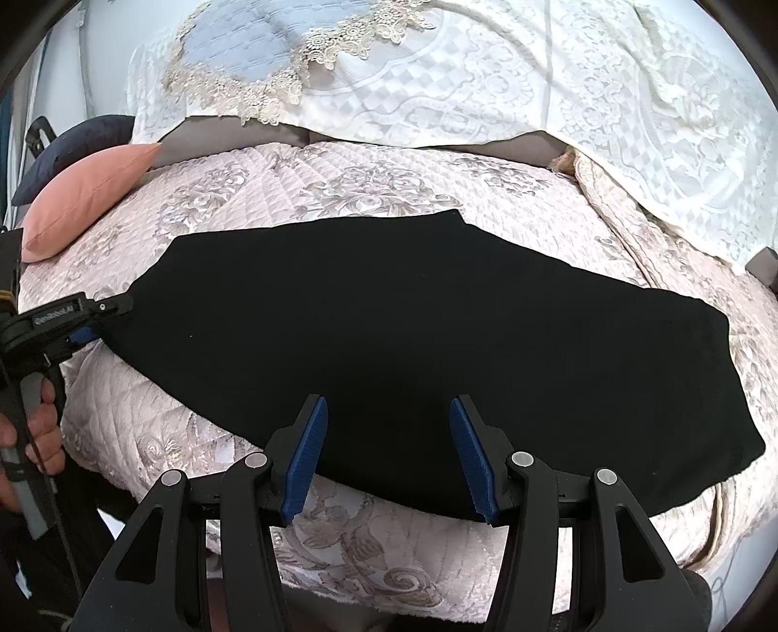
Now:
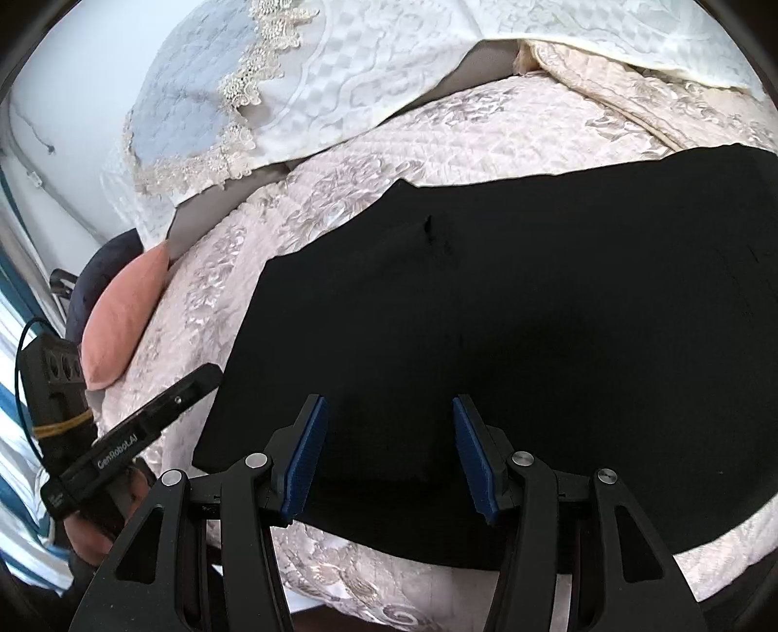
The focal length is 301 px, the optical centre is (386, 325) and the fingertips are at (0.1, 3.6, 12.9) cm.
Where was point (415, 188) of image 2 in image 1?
[464, 223]
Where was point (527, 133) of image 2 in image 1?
[551, 224]
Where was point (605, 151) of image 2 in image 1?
[603, 265]
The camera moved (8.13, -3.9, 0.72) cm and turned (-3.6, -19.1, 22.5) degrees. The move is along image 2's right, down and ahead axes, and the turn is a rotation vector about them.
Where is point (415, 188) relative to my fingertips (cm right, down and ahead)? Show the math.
In image 1: (464, 223)
Lens distortion: small
Without the rotation = (464, 223) rotated by (3.6, 19.1, -22.5) degrees = (527, 139)
Disparity in x = 527 − 415 = 112 px
Pixels from centre = 527 − 386 = 141 px
Depth = (focal length × move right − pixels from centre × move ahead) ÷ disparity = (301 × 8.13 − 141 × 0.72) ÷ 112 = (2447.13 − 101.52) ÷ 112 = 2345.61 ÷ 112 = 20.9 cm
Right of the camera ≈ 2.2 cm
Down from the camera ≈ -10.4 cm
From the fingertips = (right, down, depth) − fingertips = (2.2, -10.4, 20.9) − (0.1, 3.6, 12.9) = (2.1, -14.0, 8.0) cm
If I closed now, would that point be between the fingertips? no
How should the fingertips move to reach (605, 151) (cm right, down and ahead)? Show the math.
In image 1: (603, 265)
Lens distortion: noticeable, but triangulation still works here
Without the rotation = (603, 265) rotated by (3.6, 19.1, -22.5) degrees = (751, 82)
Disparity in x = 751 − 605 = 146 px
Pixels from centre = 751 − 386 = 365 px
Depth = (focal length × move right − pixels from centre × move ahead) ÷ disparity = (301 × 8.13 − 365 × 0.72) ÷ 146 = (2447.13 − 262.8) ÷ 146 = 2184.33 ÷ 146 = 15.0 cm
Right of the camera ≈ 16.3 cm
Down from the camera ≈ -13.0 cm
From the fingertips = (right, down, depth) − fingertips = (16.3, -13.0, 15.0) − (0.1, 3.6, 12.9) = (16.2, -16.6, 2.1) cm
If I closed now, would that point be between the fingertips? no
